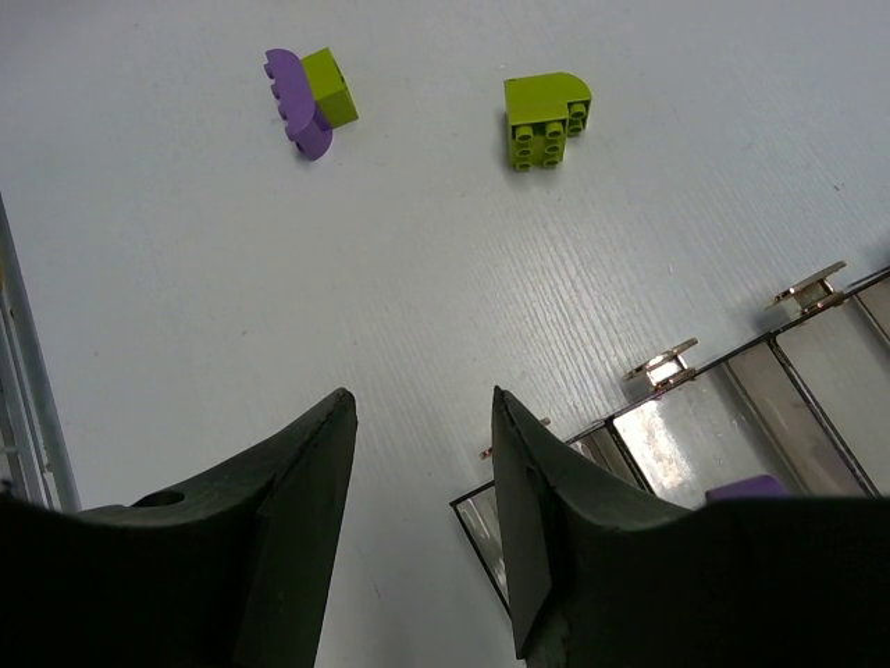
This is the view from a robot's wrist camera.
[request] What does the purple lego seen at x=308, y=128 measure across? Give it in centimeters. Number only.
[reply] 2.2
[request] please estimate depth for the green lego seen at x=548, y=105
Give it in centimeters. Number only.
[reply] 29.3
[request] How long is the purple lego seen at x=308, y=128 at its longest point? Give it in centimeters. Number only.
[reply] 6.9
